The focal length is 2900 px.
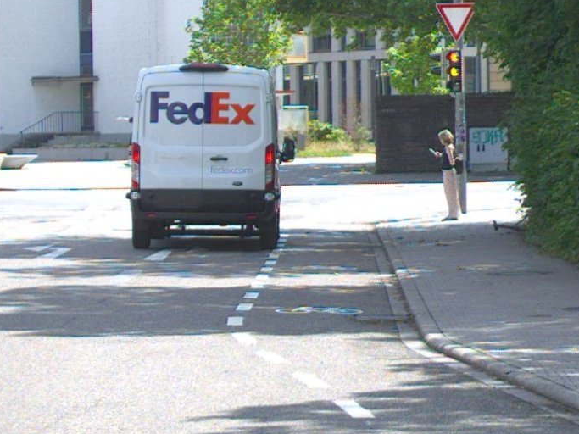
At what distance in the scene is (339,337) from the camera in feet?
73.6

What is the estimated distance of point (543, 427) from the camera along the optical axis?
50.5 ft

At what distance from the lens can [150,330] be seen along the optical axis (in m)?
23.4

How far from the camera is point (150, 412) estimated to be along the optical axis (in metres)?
16.3

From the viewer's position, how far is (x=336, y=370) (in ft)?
63.6

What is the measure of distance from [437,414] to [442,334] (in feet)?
22.0

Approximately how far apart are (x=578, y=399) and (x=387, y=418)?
1.34m

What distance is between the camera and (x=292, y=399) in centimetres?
1698

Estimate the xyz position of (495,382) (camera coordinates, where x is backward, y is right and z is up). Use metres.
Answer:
(-18.30, 1.30, -1.04)

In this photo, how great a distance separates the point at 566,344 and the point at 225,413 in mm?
4761

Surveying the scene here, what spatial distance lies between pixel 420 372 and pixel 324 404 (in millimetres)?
2284

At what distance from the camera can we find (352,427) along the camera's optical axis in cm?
1542

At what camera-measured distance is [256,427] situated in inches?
605

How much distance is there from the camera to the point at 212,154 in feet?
130

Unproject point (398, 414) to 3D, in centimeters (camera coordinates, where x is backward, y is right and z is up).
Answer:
(-1614, 61, -109)

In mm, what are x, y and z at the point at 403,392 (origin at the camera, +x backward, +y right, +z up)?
(-17628, 691, -1054)
